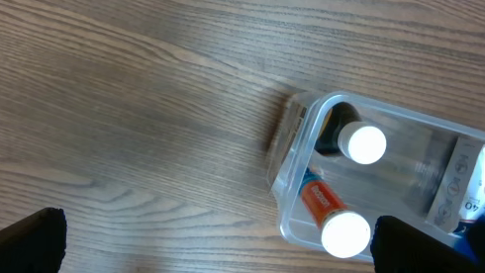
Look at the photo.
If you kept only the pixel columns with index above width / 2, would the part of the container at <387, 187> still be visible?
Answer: yes
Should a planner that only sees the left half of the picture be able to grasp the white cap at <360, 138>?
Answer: no
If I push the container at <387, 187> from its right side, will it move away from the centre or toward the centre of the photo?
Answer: toward the centre
